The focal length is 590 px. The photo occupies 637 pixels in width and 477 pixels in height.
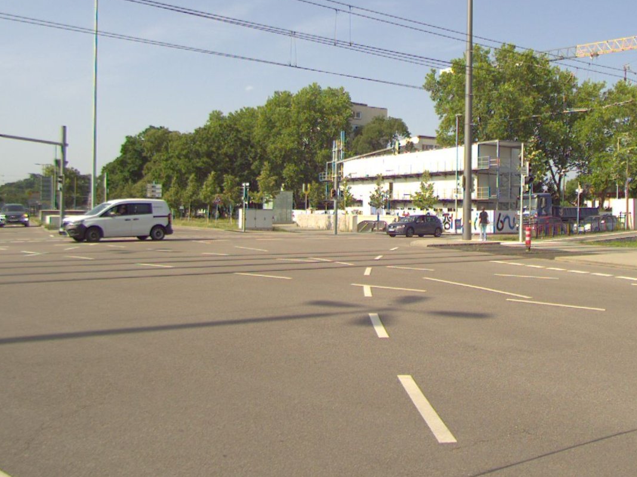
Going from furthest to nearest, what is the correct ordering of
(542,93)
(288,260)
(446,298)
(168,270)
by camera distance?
1. (542,93)
2. (288,260)
3. (168,270)
4. (446,298)

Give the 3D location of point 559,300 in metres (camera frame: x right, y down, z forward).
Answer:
(3.97, 0.99, 9.35)

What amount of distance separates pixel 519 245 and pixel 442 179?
135 ft

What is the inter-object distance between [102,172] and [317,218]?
943 inches

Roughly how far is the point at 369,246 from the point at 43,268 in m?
10.6

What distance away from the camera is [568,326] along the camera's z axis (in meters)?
7.41

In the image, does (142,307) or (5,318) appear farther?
(142,307)

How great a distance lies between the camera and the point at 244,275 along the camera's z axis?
39.1ft

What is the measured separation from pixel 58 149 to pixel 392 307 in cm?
3485

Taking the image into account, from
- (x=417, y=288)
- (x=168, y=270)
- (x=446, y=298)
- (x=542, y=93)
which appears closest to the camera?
(x=446, y=298)

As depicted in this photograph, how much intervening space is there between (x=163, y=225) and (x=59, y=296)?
60.1 ft

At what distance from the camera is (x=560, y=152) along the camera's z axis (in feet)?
234

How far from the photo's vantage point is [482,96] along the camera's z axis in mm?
72683

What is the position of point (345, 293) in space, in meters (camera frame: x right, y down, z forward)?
(0.47, 0.86, 9.80)

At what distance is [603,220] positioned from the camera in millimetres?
34389

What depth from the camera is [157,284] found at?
35.0 feet

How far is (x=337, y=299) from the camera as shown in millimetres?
9186

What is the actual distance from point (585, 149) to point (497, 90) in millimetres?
14169

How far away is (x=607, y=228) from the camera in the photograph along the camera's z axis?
33.3 metres

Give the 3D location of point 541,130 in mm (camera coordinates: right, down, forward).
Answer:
(27102, -12565, 68368)

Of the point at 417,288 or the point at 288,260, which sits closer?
the point at 417,288

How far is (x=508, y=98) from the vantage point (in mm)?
65355
